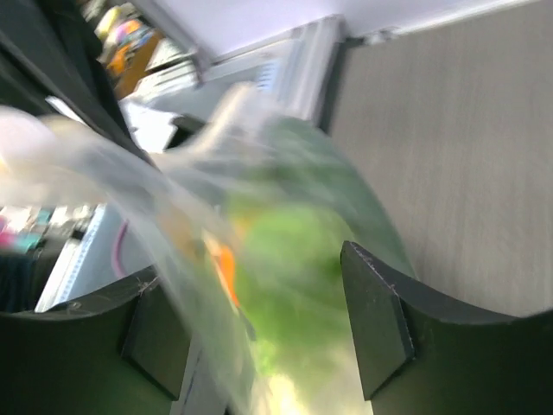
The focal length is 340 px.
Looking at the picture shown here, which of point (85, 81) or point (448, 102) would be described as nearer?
point (85, 81)

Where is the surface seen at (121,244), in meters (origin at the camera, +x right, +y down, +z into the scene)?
(-0.288, 0.068, 0.620)

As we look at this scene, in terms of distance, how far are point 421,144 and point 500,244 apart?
0.125 m

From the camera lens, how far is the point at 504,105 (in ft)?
1.025

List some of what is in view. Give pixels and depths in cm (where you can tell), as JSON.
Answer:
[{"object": "zip-top bag", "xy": [164, 190]}, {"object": "fake food", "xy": [289, 246]}, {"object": "grey wood-grain table", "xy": [467, 147], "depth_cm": 31.8}]

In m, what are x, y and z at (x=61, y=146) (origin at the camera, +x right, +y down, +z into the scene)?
(-0.065, -0.018, 0.101)

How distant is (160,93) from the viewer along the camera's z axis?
30.75 inches

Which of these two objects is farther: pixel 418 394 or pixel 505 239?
pixel 505 239

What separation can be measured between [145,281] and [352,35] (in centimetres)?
54.8

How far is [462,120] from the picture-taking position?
0.330 m

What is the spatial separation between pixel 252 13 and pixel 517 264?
0.522 meters

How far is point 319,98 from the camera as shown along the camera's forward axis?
475mm

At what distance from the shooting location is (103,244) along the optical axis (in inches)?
25.99

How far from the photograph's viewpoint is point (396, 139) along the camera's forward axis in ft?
1.203

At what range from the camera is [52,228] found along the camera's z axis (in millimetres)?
779

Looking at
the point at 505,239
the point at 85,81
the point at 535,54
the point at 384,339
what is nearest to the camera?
the point at 384,339

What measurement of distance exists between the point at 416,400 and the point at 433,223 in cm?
26.2

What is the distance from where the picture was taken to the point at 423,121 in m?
0.355
